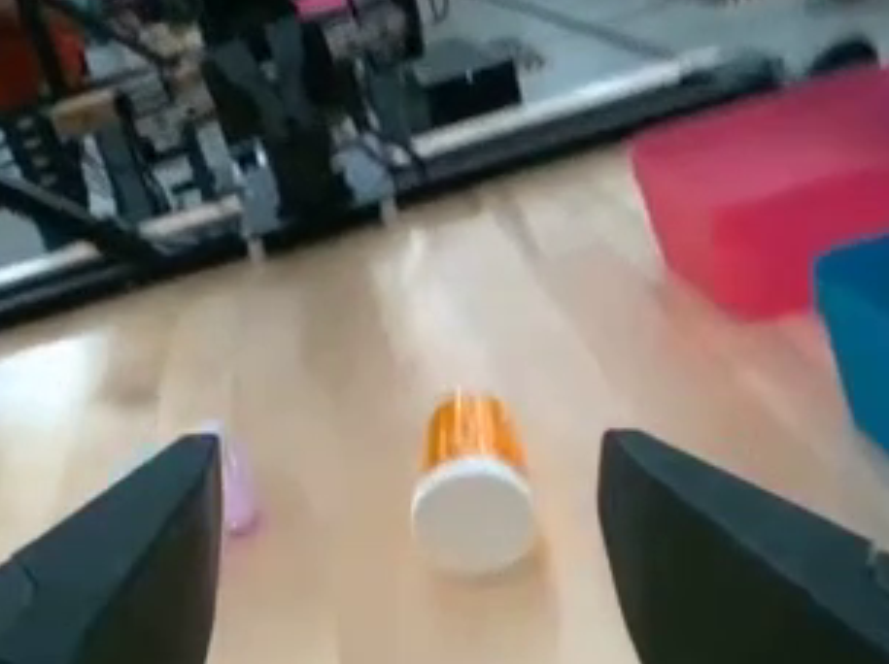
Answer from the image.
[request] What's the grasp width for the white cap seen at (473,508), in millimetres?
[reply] 42 mm
